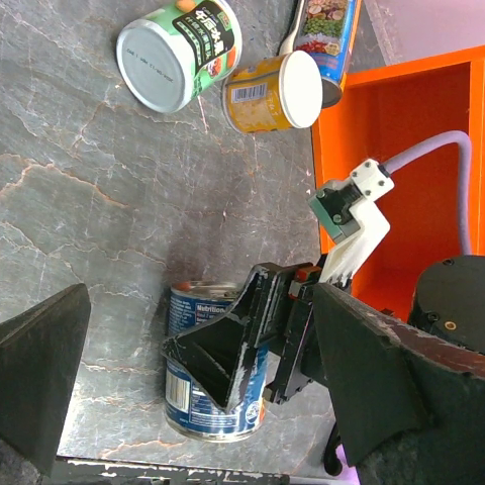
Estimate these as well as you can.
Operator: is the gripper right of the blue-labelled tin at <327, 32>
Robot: no
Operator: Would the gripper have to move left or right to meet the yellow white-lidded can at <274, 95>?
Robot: right
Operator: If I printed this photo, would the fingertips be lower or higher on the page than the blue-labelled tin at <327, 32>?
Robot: lower
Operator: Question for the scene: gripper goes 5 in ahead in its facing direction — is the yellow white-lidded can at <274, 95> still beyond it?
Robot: yes
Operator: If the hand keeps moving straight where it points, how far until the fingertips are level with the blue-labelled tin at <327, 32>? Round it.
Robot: approx. 14 in
